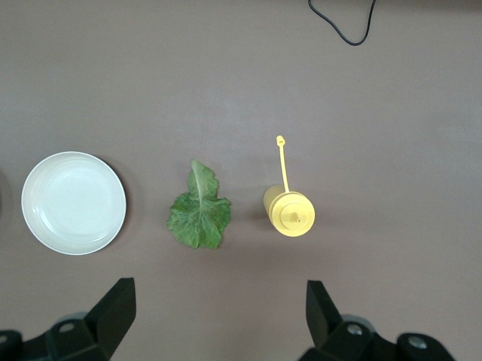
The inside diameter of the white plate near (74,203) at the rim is 18.5 centimeters.
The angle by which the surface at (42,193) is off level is 19 deg.
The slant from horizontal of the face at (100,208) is 1 deg.
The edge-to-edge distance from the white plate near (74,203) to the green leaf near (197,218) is 8.0 centimeters.
